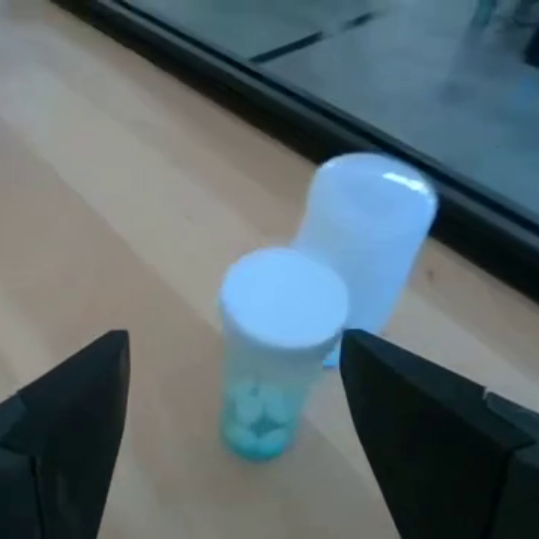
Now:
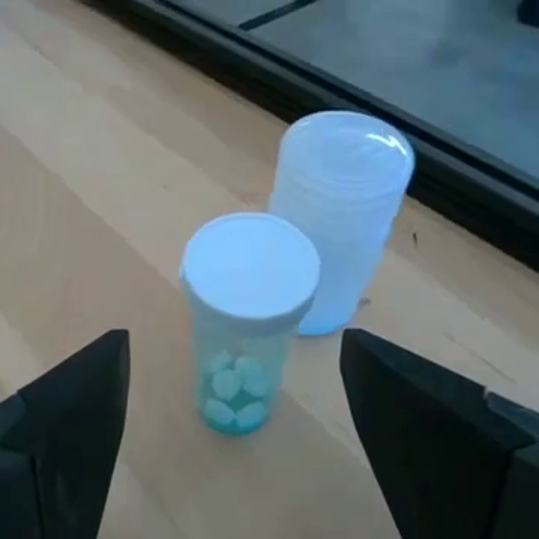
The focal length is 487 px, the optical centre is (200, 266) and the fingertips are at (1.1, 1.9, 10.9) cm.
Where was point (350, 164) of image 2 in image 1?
[376, 205]
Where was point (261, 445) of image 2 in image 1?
[281, 470]
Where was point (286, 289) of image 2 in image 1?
[318, 321]
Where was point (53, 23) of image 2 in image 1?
[83, 56]
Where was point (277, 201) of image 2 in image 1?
[304, 237]
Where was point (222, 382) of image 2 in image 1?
[245, 407]
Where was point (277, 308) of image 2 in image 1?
[309, 338]
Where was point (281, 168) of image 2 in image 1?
[310, 207]
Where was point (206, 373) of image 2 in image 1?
[231, 398]
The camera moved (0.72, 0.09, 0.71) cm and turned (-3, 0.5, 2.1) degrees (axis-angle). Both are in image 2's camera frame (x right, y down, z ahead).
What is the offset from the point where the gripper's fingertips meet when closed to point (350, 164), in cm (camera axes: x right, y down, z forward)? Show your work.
In image 1: (376, 205)
Lens distortion: small
Corrected for the turn = (376, 205) rotated by (3, -0.5, -2.1) degrees = (370, 173)
Disparity in x = 370 - 350 = 20 px
Pixels from centre = 370 - 200 = 170 px
Depth = (focal length * move right - pixels from centre * move ahead) / disparity = (487 * 0.72 - 170 * 0.71) / 20 = (350.64 - 120.7) / 20 = 229.94 / 20 = 11.5 cm
Right of the camera = (x - centre x) * depth / focal length = (350 - 200) * 11.5 / 487 = 3.5 cm
Down from the camera = (y - centre y) * depth / focal length = (164 - 266) * 11.5 / 487 = -2.4 cm
From the fingertips = (right, down, depth) - fingertips = (3.5, -2.4, 11.5) - (1.1, 1.9, 10.9) = (2.4, -4.3, 0.6) cm
If I closed now, would that point be between the fingertips? no
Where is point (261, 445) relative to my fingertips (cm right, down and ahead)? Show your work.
In image 1: (281, 470)
Lens distortion: small
Corrected for the turn = (281, 470) rotated by (3, -0.5, -2.1) degrees = (282, 437)
Disparity in x = 282 - 261 = 21 px
Pixels from centre = 282 - 200 = 82 px
Depth = (focal length * move right - pixels from centre * move ahead) / disparity = (487 * 0.72 - 82 * 0.71) / 21 = (350.64 - 58.22) / 21 = 292.42 / 21 = 13.9 cm
Right of the camera = (x - centre x) * depth / focal length = (261 - 200) * 13.9 / 487 = 1.7 cm
Down from the camera = (y - centre y) * depth / focal length = (445 - 266) * 13.9 / 487 = 5.1 cm
From the fingertips = (right, down, depth) - fingertips = (1.7, 5.1, 13.9) - (1.1, 1.9, 10.9) = (0.6, 3.2, 3.0) cm
If I closed now, would that point be between the fingertips? no
